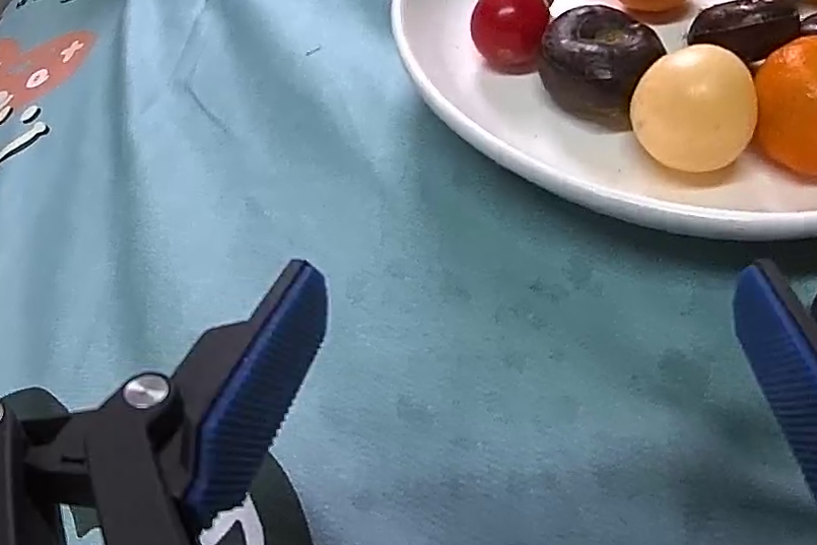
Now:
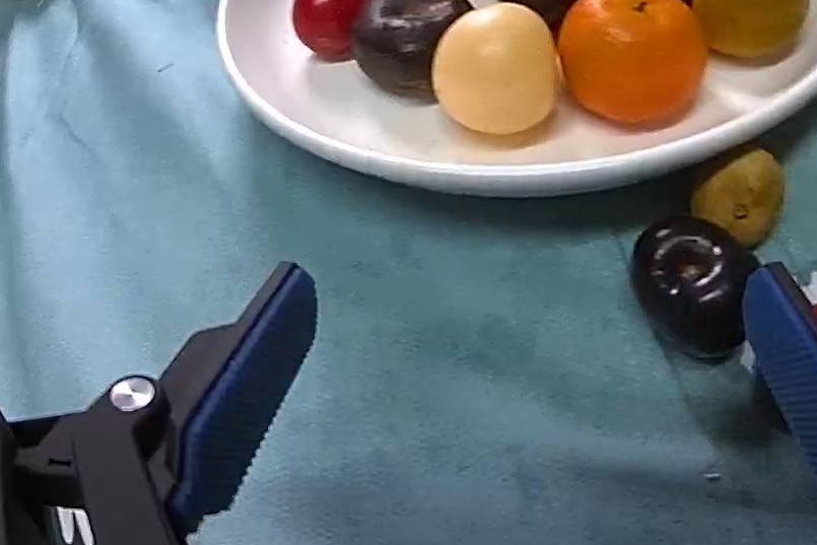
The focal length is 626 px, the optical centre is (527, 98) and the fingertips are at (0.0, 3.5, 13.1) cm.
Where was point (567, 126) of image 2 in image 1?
[749, 171]
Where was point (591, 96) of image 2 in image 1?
[779, 147]
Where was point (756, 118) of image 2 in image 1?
out of view
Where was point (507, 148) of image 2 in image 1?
[693, 187]
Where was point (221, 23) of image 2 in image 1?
[397, 19]
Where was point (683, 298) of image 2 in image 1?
out of view
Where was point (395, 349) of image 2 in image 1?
[574, 374]
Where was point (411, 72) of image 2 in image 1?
[606, 99]
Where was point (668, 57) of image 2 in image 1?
out of view
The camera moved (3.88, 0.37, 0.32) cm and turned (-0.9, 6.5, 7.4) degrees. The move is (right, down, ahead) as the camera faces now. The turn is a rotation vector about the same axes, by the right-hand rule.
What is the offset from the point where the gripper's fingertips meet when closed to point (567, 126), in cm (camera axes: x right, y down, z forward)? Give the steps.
Same point in image 1: (749, 171)
Lens distortion: too large to triangulate
Depth by eye: about 19.3 cm
Right of the camera = (x - centre x) * depth / focal length = (567 - 527) * 19.3 / 626 = 1.2 cm
Down from the camera = (y - centre y) * depth / focal length = (126 - 98) * 19.3 / 626 = 0.9 cm
From the fingertips = (right, down, depth) - fingertips = (1.2, 0.9, 19.3) - (0.0, 3.5, 13.1) = (1.2, -2.6, 6.2) cm
Between the fingers? no
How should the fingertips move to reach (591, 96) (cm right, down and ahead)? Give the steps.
Same point in image 1: (779, 147)
Lens distortion: too large to triangulate
Depth by eye: about 18.1 cm
Right of the camera = (x - centre x) * depth / focal length = (591 - 527) * 18.1 / 626 = 1.9 cm
Down from the camera = (y - centre y) * depth / focal length = (96 - 98) * 18.1 / 626 = -0.1 cm
From the fingertips = (right, down, depth) - fingertips = (1.9, -0.1, 18.1) - (0.0, 3.5, 13.1) = (1.9, -3.6, 5.0) cm
Between the fingers? no
